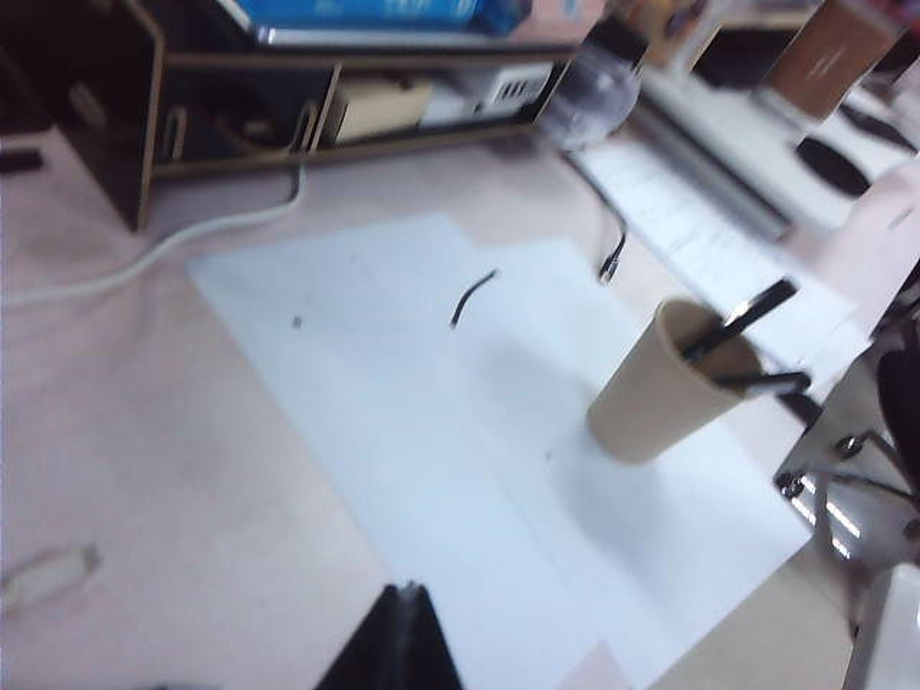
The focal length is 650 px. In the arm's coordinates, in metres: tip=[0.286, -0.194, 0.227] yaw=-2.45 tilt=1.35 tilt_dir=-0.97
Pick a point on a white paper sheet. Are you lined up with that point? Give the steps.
White paper sheet: pixel (551, 549)
Spot straight below the gripper: below the image
Error right in the image: about 0.134 m
Error up in the image: about 0.143 m
Image right, in the arm's axes = (cos(yaw), sin(yaw)) = (cos(-2.45), sin(-2.45)) = (-0.770, -0.638)
Image up, in the arm's axes = (-sin(yaw), cos(yaw)) = (0.638, -0.770)
Move = error right * image right + error up * image up = 0.134 * (-0.770, -0.638) + 0.143 * (0.638, -0.770) = (-0.012, -0.196) m
Target = tip + move = (0.286, -0.194) + (-0.012, -0.196) = (0.274, -0.390) m
Distance to move = sqrt((-0.012)^2 + (-0.196)^2) = 0.196 m
Lined up (within 0.02 m)? 0.196 >= 0.02, so no
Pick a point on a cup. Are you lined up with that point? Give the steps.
Cup: pixel (659, 398)
Spot straight below the gripper: below the image
Error right in the image: about 0.174 m
Error up in the image: about 0.212 m
Image right, in the arm's axes = (cos(yaw), sin(yaw)) = (cos(-2.45), sin(-2.45)) = (-0.770, -0.638)
Image up, in the arm's axes = (-sin(yaw), cos(yaw)) = (0.638, -0.770)
Move = error right * image right + error up * image up = 0.174 * (-0.770, -0.638) + 0.212 * (0.638, -0.770) = (0.001, -0.274) m
Target = tip + move = (0.286, -0.194) + (0.001, -0.274) = (0.287, -0.468) m
Distance to move = sqrt(0.001^2 + (-0.274)^2) = 0.274 m
Lined up (within 0.02 m)? 0.274 >= 0.02, so no
